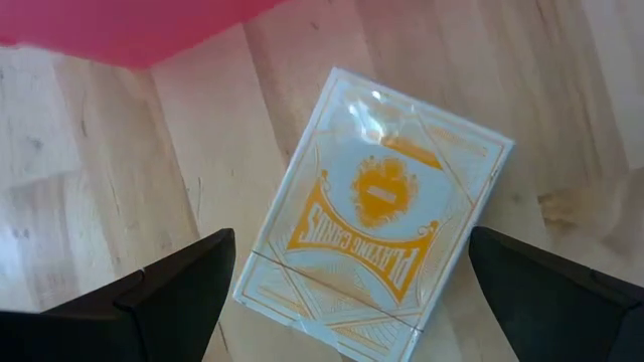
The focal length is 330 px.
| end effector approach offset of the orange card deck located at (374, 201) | 10 mm |
